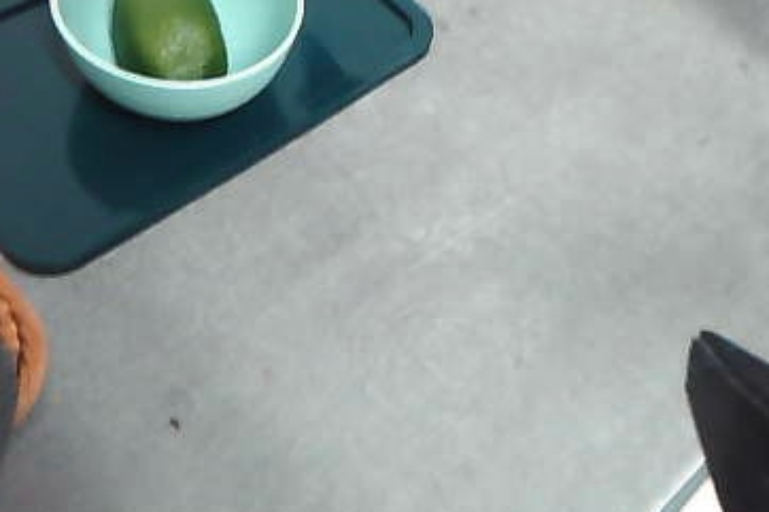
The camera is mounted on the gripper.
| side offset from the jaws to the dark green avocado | 0.090 m to the left. |
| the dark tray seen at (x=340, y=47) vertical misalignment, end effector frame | 0.073 m down. |
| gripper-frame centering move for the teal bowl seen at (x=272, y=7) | 0.044 m to the left, 0.043 m down. |
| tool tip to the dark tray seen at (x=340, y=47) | 0.424 m. |
